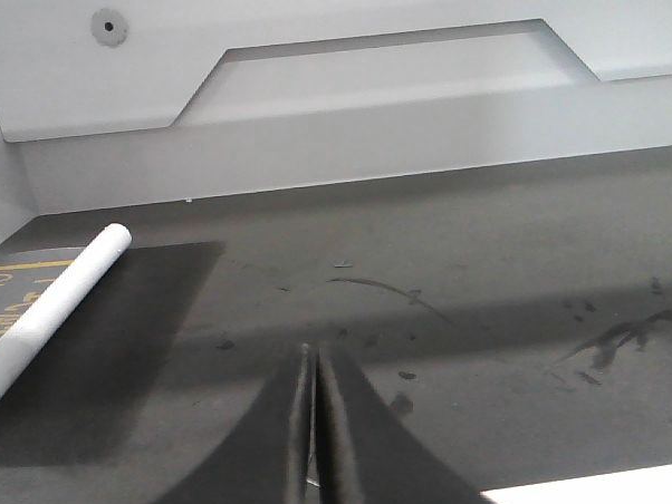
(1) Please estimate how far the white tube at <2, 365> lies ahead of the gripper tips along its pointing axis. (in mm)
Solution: 272 millimeters
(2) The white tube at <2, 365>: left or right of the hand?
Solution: Left
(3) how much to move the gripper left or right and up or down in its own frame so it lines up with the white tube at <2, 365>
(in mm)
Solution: Left 238 millimeters, then down 177 millimeters
